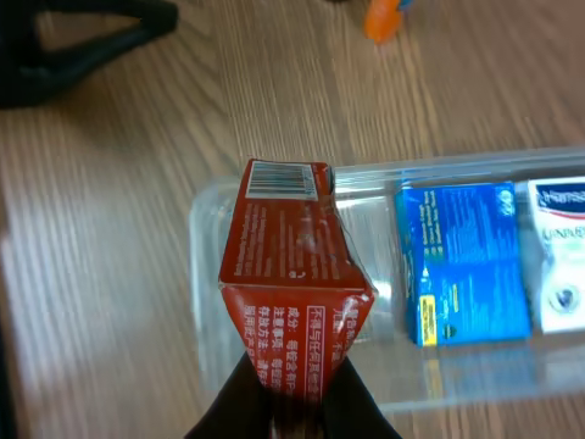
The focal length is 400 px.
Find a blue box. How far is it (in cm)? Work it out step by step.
Pixel: (461, 264)
Opposite edges: (455, 186), (470, 341)
Apparent size = sqrt((470 - 455)^2 + (341 - 186)^2) = 156 px
True size: about 11.0 cm
Distance = focal length * true size / apparent size = 400 * 11.0 / 156 = 28.2 cm
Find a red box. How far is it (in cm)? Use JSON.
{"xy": [284, 268], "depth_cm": 7.1}
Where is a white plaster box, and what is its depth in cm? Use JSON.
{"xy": [583, 249], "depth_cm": 26.9}
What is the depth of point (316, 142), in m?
0.317
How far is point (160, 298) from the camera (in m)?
0.308
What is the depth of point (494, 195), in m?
0.284
